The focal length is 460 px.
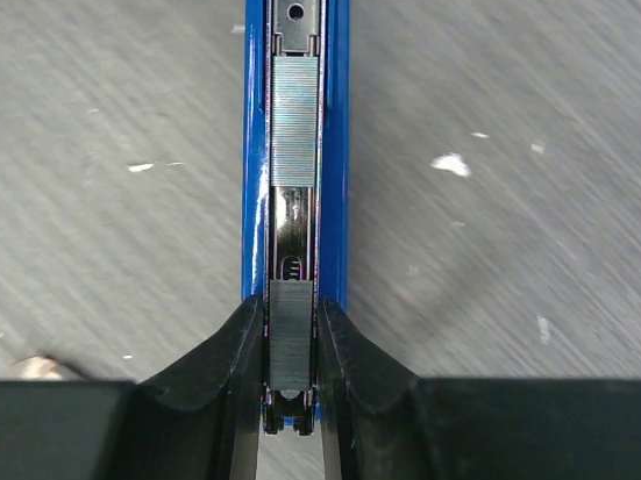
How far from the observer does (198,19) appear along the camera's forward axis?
0.150m

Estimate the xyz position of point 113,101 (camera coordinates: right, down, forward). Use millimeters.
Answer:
(-72, -48, 156)

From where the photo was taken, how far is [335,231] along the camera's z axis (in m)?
0.138

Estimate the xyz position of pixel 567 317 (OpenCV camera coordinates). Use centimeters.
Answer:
(8.3, 2.6, 15.7)

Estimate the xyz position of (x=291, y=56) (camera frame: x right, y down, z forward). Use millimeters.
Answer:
(-8, -48, 121)

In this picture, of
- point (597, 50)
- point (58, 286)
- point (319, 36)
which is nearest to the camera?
point (319, 36)

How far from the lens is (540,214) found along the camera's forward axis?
153mm

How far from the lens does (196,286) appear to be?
16.3cm

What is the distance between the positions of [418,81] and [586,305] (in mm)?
93

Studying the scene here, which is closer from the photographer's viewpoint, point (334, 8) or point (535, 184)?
point (334, 8)

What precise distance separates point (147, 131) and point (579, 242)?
150mm

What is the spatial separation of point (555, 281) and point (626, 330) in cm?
2.9

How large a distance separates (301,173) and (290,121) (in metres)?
0.014

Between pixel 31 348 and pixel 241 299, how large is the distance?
0.092 metres

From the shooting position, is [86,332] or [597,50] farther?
[86,332]

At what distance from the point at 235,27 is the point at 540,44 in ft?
0.317

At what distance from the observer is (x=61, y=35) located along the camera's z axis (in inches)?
6.05

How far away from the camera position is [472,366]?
161 millimetres

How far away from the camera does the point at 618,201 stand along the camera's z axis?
15.1cm

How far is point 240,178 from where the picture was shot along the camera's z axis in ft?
0.515

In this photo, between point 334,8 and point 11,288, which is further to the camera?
point 11,288

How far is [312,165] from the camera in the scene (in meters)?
0.125

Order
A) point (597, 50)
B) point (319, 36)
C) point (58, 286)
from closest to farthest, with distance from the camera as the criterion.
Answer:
1. point (319, 36)
2. point (597, 50)
3. point (58, 286)
